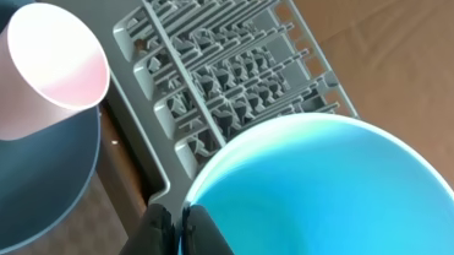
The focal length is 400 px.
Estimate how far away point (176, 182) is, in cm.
35.7
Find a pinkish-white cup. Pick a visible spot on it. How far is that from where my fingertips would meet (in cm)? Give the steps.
Where the fingertips would meet: at (167, 225), depth ≈ 9.5 cm
Pinkish-white cup: at (15, 81), depth ≈ 23.0 cm
Ahead = object depth - fingertip depth = 23.0 - 9.5 = 13.5 cm
Right of the fingertips ≈ -9.0 cm
Down from the fingertips ≈ -3.5 cm
Straight-line distance = sqrt(ahead^2 + right^2 + down^2) = sqrt(13.5^2 + (-9.0)^2 + (-3.5)^2) = 16.6 cm
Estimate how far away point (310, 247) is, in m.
0.141
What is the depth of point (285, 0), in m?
0.747
